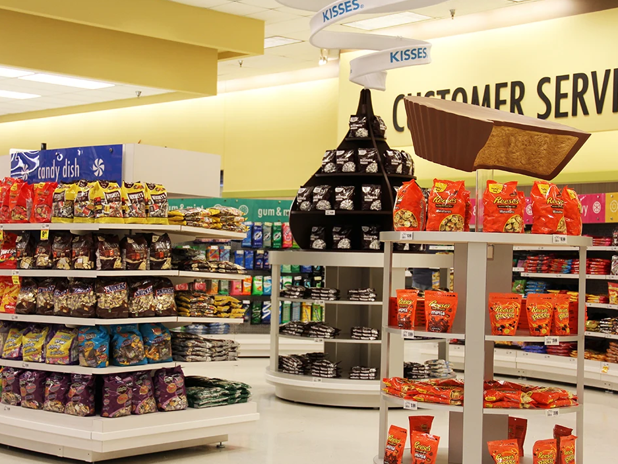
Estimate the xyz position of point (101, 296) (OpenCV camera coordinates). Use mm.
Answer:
(-1255, 390, 5053)

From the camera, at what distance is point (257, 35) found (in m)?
10.7

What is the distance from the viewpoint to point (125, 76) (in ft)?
34.8

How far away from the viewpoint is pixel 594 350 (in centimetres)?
917

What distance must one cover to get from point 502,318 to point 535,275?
587 centimetres

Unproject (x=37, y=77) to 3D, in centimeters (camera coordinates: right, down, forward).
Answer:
(-416, -237, 1283)

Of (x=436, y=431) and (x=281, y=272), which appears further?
(x=281, y=272)

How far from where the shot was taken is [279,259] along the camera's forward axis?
24.6ft

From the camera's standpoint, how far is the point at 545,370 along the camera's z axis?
29.9 ft

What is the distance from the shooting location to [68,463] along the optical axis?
16.8 feet

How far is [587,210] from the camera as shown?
30.1ft

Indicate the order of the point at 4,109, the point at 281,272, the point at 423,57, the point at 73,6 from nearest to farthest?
the point at 423,57 → the point at 73,6 → the point at 281,272 → the point at 4,109

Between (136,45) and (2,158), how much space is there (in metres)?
4.70

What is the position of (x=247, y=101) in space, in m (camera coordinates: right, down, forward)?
(-1.03, -2.19, 14.12)

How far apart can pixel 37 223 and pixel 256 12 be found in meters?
5.70

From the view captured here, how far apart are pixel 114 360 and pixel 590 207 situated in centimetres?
594

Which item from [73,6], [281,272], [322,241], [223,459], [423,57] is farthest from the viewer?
[281,272]

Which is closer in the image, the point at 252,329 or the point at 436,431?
the point at 436,431

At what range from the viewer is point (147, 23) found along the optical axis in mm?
9759

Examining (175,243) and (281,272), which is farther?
(281,272)

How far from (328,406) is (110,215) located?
10.4ft

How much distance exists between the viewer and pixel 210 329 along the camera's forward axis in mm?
6225

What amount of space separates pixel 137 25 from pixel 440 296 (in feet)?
22.5
